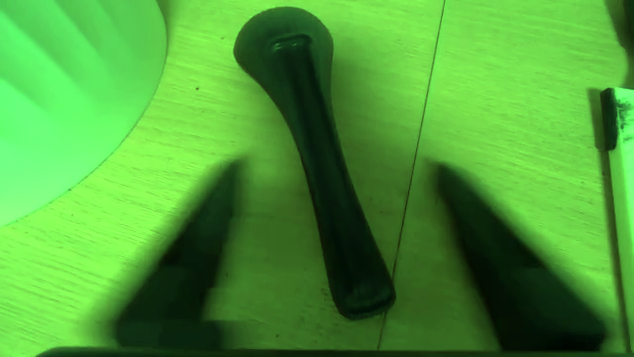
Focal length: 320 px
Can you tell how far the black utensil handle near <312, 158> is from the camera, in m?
It's roughly 0.119 m from the lens.

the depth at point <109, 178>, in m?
Maybe 0.133 m.

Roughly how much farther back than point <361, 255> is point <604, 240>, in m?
0.020 m.

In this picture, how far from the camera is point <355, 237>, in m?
Close to 0.112 m.

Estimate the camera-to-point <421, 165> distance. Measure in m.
Maybe 0.141 m.

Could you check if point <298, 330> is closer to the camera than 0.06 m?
no

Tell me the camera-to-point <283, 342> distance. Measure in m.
Somewhere near 0.114 m.

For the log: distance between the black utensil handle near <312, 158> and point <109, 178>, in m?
My estimate is 0.086 m.

